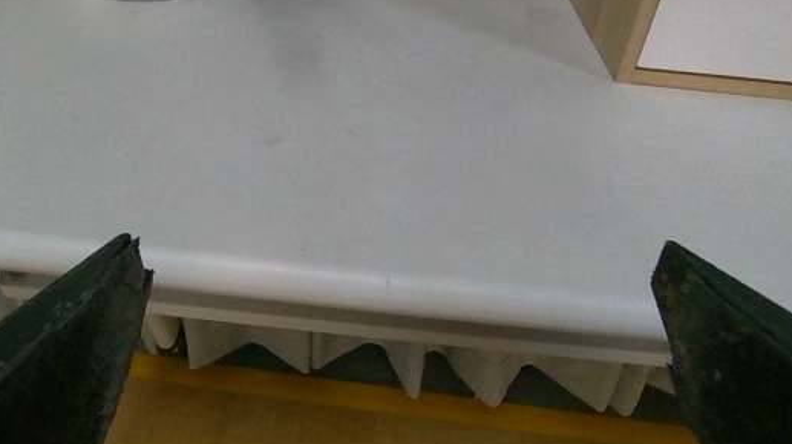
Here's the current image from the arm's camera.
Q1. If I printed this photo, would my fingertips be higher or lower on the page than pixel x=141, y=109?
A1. Lower.

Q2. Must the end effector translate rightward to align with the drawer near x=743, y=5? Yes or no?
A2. Yes.

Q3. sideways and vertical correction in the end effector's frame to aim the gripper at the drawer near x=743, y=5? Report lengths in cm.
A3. 27.4 centimeters right / 6.0 centimeters down.

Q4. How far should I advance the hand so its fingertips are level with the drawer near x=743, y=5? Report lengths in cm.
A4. 33.5 centimeters.

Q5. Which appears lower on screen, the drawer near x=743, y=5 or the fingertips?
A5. The fingertips.

